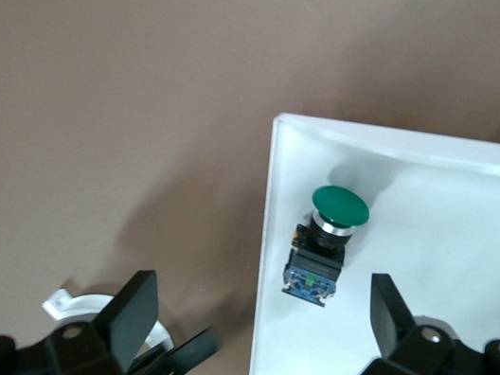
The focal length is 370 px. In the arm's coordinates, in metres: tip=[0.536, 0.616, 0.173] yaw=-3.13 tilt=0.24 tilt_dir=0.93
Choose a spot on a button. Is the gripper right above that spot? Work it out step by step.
Button: pixel (327, 240)
Spot straight below the gripper: (293, 197)
Gap right in the picture ≈ 0.024 m
Gap up in the picture ≈ -0.021 m
Picture right, in the arm's axes = (cos(yaw), sin(yaw)) = (cos(-3.13), sin(-3.13)) = (-1.000, -0.012)
Picture up, in the arm's axes = (-sin(yaw), cos(yaw)) = (0.012, -1.000)
Move = gap right × picture right + gap up × picture up = 0.024 × (-1.000, -0.012) + (-0.021) × (0.012, -1.000) = (-0.024, 0.021) m
New position = tip + move = (0.536, 0.616) + (-0.024, 0.021) = (0.512, 0.637) m
Length of the move = √((-0.024)² + 0.021²) = 0.032 m
Lined up (within 0.02 m)? 0.032 ≥ 0.02, so no
